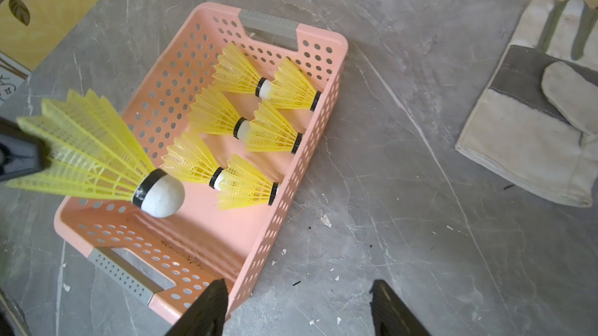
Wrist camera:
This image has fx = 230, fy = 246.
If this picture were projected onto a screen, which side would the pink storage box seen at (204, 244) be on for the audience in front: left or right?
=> left
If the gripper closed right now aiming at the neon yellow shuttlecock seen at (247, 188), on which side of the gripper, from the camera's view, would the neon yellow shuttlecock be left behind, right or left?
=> left
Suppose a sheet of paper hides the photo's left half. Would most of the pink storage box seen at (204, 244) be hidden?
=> yes
